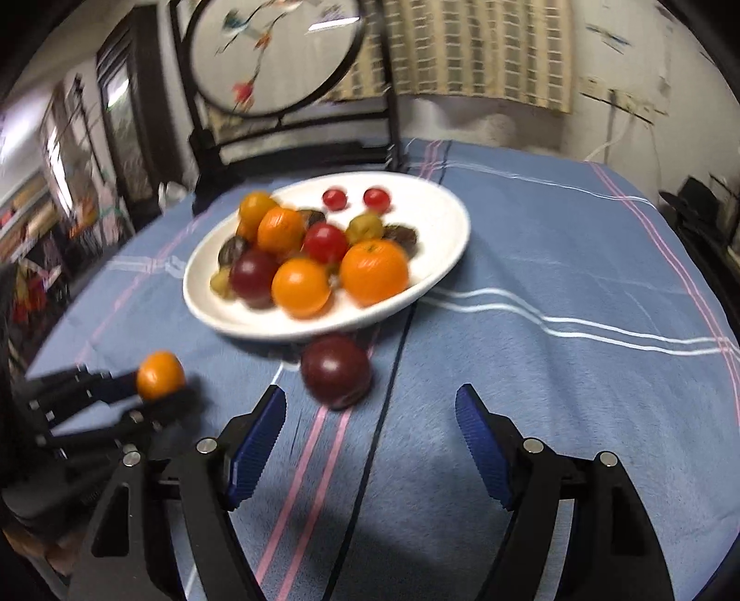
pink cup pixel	Can't see any pink cup.
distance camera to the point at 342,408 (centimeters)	15
